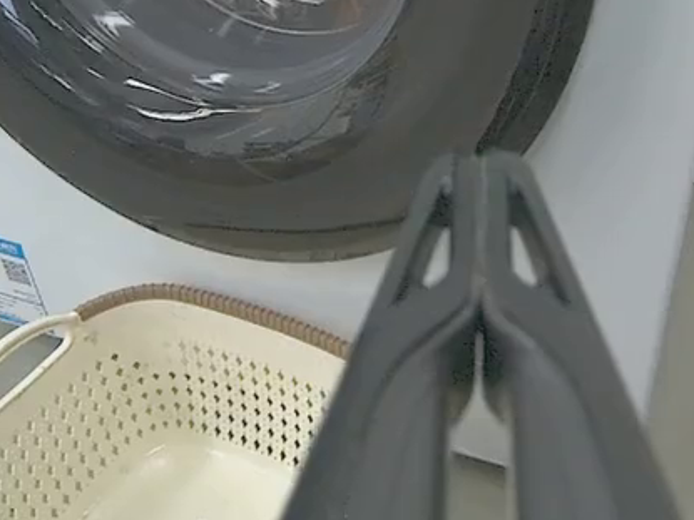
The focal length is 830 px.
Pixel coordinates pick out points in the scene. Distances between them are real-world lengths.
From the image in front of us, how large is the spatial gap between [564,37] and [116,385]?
481 mm

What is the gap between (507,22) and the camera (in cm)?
37.8

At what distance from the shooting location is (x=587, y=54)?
0.412 m

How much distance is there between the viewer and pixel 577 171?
46.1 centimetres

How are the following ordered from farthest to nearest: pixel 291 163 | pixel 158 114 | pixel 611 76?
pixel 158 114
pixel 291 163
pixel 611 76

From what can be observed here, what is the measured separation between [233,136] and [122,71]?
101 mm

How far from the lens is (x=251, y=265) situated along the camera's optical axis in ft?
2.081

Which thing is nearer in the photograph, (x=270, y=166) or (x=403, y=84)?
(x=403, y=84)

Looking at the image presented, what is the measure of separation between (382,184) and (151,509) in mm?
368

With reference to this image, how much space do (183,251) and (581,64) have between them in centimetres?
35.9

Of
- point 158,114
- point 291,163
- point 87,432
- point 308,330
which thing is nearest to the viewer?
point 291,163

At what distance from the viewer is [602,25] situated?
0.399 metres

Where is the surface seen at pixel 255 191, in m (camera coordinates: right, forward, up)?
(-0.056, 0.520, 0.043)

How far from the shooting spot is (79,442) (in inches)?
27.11

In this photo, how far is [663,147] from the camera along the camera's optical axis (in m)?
0.428

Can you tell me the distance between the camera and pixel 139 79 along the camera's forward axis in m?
0.561

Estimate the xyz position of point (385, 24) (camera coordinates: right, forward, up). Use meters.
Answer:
(0.022, 0.466, 0.137)

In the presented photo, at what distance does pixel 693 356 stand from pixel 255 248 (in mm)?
457

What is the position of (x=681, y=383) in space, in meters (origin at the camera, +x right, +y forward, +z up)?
(0.308, 0.746, -0.115)

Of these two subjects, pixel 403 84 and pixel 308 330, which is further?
pixel 308 330

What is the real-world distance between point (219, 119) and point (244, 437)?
0.972 ft

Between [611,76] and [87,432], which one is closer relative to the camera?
[611,76]

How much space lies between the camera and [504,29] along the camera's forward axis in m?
0.381
